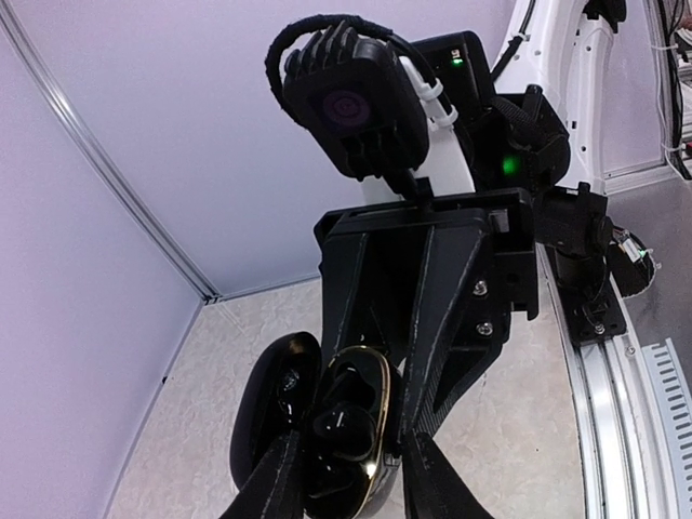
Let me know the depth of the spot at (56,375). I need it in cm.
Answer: 51.4
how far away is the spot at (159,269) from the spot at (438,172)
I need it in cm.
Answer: 79.0
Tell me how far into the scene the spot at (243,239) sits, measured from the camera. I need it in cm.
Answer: 77.8
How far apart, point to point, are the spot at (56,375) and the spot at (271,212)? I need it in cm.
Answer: 51.3
